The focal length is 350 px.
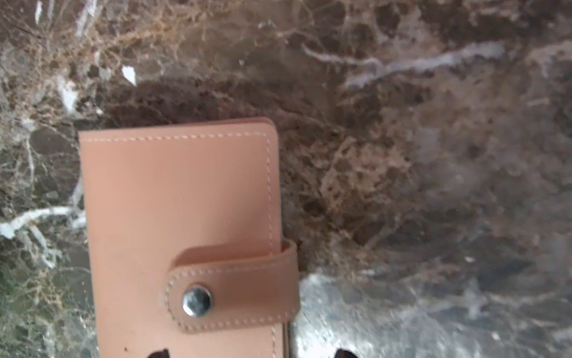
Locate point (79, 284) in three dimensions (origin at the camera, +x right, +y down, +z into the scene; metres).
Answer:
(-0.094, 0.045, 0.147)

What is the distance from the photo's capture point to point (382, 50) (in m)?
0.12

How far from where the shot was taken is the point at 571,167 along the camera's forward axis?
11.5 cm

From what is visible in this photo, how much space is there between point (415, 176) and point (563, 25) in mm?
57

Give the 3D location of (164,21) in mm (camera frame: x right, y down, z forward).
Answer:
(-47, -56, 126)

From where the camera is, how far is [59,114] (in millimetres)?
138

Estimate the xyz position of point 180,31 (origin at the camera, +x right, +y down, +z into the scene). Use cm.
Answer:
(-4.0, -5.2, 12.6)

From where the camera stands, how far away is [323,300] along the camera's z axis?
13.1 centimetres

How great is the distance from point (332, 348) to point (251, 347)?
34mm

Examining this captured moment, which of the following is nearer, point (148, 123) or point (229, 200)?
point (229, 200)

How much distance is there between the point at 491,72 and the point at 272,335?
104 millimetres

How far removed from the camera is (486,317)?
0.12 meters

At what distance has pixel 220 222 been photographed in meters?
0.11

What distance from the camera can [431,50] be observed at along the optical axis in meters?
0.12

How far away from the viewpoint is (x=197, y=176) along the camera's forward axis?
110 mm

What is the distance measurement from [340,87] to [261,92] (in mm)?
28

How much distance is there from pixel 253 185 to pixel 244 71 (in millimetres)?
41

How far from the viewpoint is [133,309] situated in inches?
4.59

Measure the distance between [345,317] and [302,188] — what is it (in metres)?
0.05
